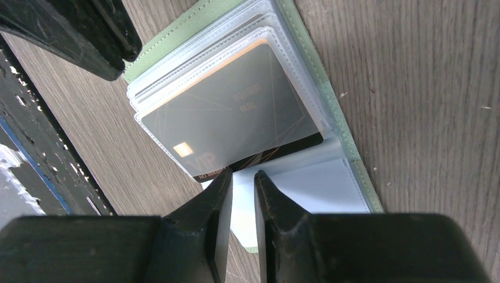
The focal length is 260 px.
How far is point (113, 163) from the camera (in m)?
0.21
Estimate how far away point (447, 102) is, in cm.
10.7
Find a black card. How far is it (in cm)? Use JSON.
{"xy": [234, 122], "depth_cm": 12.8}
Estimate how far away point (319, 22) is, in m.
0.11
